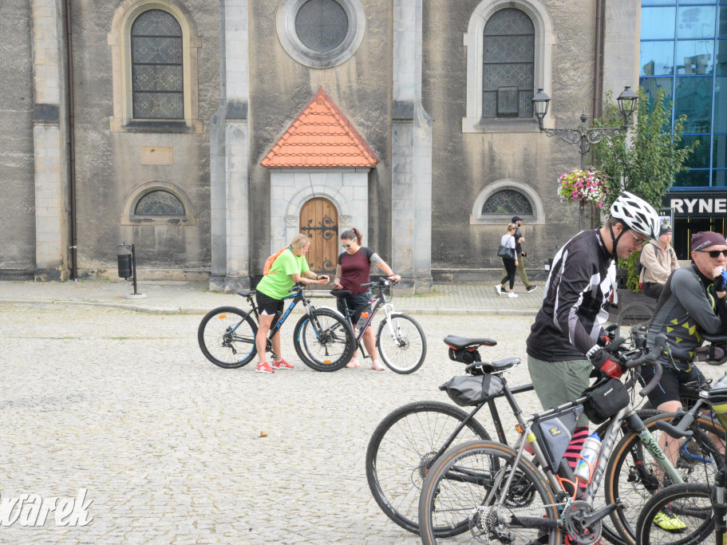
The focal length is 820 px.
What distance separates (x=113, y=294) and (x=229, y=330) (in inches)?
366

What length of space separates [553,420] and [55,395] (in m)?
5.78

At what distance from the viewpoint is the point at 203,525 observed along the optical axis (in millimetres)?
4780

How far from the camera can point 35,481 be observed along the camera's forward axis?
5.56 meters

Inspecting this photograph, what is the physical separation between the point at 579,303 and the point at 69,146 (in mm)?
19266

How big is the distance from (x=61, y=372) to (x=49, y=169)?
12.5 meters

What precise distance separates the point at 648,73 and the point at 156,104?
14.9m

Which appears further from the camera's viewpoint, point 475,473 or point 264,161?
point 264,161

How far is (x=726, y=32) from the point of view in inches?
988

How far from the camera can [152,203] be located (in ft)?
70.1

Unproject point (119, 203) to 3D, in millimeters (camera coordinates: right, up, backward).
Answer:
(-6301, 1771, -21260)

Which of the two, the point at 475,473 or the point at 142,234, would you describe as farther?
the point at 142,234

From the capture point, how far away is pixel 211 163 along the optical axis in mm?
19322

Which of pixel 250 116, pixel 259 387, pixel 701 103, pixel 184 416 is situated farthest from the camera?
pixel 701 103

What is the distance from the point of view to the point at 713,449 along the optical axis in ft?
13.1

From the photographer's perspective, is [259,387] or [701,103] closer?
[259,387]

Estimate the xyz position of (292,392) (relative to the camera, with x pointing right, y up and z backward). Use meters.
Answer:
(-0.73, -1.24, -8.49)

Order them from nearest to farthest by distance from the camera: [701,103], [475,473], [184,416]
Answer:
1. [475,473]
2. [184,416]
3. [701,103]

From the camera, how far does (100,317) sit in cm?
1515

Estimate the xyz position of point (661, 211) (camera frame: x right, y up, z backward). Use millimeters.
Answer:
(8578, 1747, -23562)

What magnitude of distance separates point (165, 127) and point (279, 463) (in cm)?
1672

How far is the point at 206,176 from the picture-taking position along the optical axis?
2123cm

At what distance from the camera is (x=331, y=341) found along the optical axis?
32.2 ft
